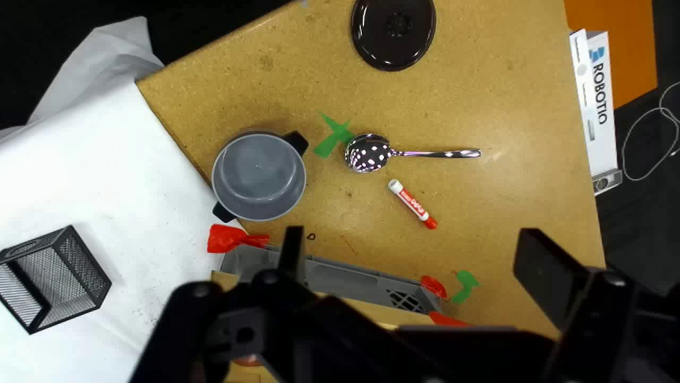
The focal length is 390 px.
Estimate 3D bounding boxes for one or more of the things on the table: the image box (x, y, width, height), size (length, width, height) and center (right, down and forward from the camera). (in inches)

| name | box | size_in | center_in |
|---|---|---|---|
| gray pot | [211, 131, 97, 91] | [5.0, 4.7, 2.3] | [-4.4, -0.9, 21.6] |

